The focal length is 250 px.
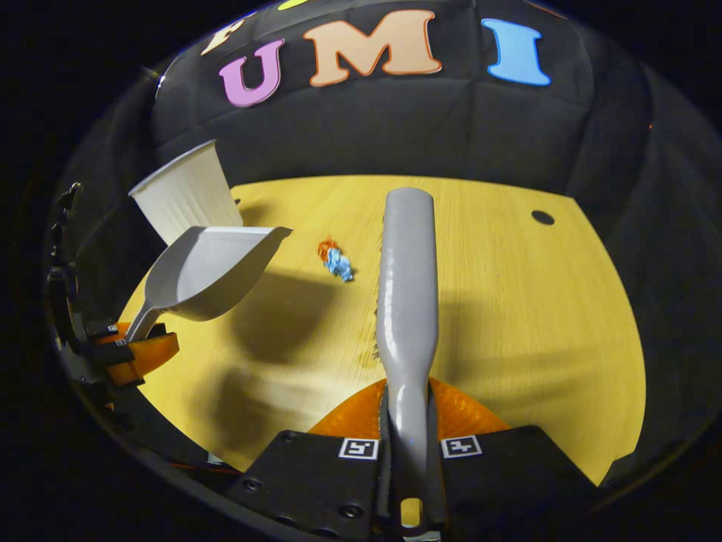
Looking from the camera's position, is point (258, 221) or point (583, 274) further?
point (258, 221)

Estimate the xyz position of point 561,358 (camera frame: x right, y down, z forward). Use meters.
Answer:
(0.269, 0.140, 0.226)

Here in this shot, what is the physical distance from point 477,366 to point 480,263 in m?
0.20

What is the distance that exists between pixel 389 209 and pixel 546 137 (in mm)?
596

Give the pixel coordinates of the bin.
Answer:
(183, 187)

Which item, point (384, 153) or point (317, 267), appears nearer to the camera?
point (317, 267)

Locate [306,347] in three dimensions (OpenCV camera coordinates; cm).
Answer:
(-8.1, 12.0, 32.1)

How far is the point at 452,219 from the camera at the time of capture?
469mm

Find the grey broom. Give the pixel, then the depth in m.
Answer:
(407,286), 0.122 m

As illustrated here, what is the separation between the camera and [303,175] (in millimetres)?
728

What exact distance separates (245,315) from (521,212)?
2.053ft

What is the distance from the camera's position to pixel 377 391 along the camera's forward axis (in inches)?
4.49

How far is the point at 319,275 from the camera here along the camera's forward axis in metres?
0.41

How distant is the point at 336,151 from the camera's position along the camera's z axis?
0.63 meters

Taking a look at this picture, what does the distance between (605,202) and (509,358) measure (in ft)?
2.24

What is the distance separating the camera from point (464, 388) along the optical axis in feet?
0.78

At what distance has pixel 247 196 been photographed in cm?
72.6

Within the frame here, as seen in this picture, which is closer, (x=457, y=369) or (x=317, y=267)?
(x=457, y=369)

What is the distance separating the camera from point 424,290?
121 millimetres
